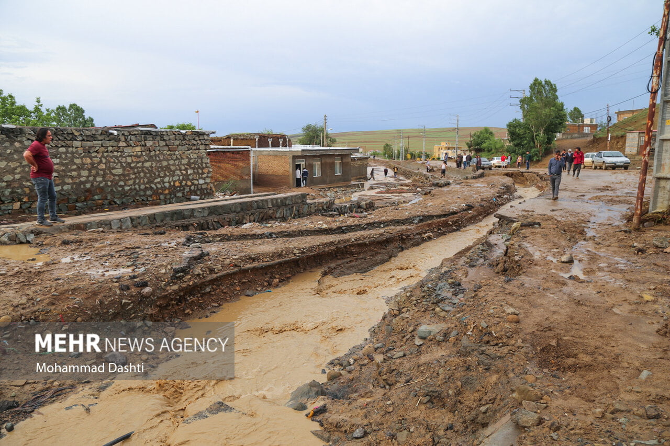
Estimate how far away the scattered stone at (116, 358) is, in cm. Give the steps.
Edge pixels: (103, 356), (127, 363)
Physical span ≈ 30.4 cm
Apparent span = √((127 − 103)² + (363 − 356)²) = 25 px
Focal length ≈ 390 px
Depth = focal length × physical span ÷ apparent span = 390 × 30.4 ÷ 25 = 474.2 cm
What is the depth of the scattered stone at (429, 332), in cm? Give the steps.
Edge pixels: (417, 336), (444, 323)
Physical span ≈ 37.9 cm
Apparent span = √((444 − 417)² + (336 − 323)²) = 30 px
Depth = focal length × physical span ÷ apparent span = 390 × 37.9 ÷ 30 = 492.7 cm
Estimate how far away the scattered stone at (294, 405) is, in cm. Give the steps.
Edge pixels: (285, 404), (307, 408)
Physical span ≈ 23.0 cm
Apparent span = √((307 − 285)² + (408 − 404)²) = 22 px
Depth = focal length × physical span ÷ apparent span = 390 × 23.0 ÷ 22 = 407.7 cm
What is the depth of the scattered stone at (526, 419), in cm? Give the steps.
Edge pixels: (511, 413), (540, 423)
Physical span ≈ 23.6 cm
Apparent span = √((540 − 511)² + (423 − 413)²) = 31 px
Depth = focal length × physical span ÷ apparent span = 390 × 23.6 ÷ 31 = 296.9 cm
